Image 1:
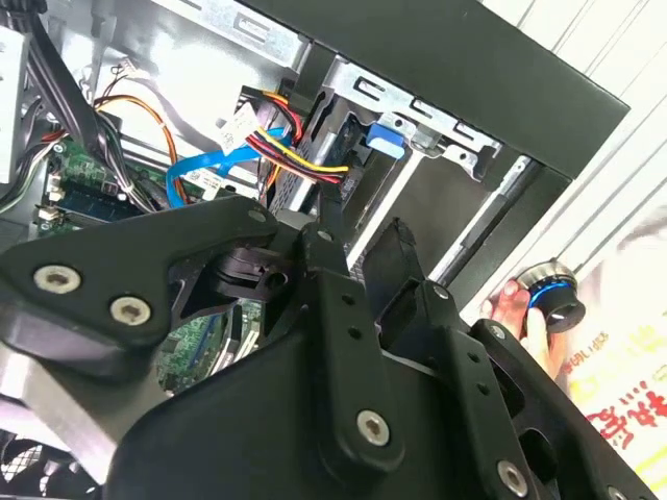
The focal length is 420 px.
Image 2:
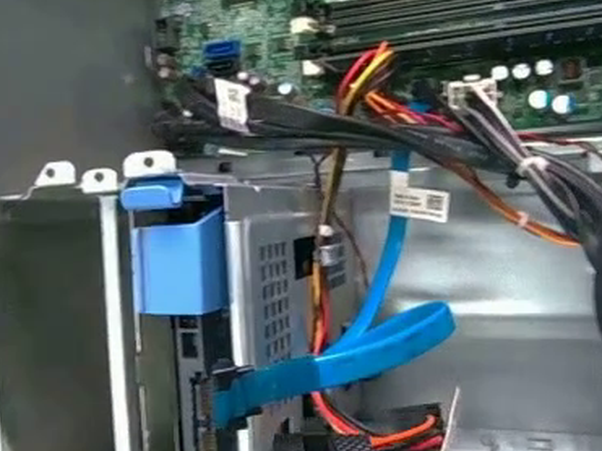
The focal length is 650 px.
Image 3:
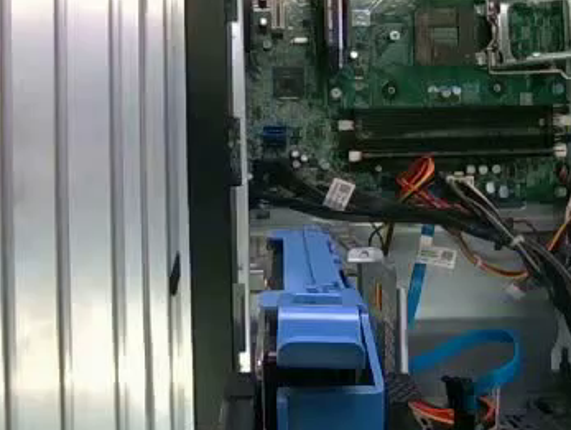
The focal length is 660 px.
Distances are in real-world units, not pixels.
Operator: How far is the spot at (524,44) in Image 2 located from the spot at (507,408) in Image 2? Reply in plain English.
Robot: Straight-line distance, the spot at (524,44) in Image 2 to the spot at (507,408) in Image 2: 16.7 centimeters.
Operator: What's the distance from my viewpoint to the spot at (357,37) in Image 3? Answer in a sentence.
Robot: The z-distance from the camera to the spot at (357,37) in Image 3 is 44.7 centimeters.
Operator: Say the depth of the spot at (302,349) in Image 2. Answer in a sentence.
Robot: The spot at (302,349) in Image 2 sits 24.5 centimeters from the camera.
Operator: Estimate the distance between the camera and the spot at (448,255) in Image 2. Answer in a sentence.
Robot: The depth of the spot at (448,255) in Image 2 is 31.4 centimeters.
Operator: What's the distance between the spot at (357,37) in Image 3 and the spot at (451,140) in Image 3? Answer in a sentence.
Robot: As the crow flies, the spot at (357,37) in Image 3 to the spot at (451,140) in Image 3 is 9.6 centimeters.
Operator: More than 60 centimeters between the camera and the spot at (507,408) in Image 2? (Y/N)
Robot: N
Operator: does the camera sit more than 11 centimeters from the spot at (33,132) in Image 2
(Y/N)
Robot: Y
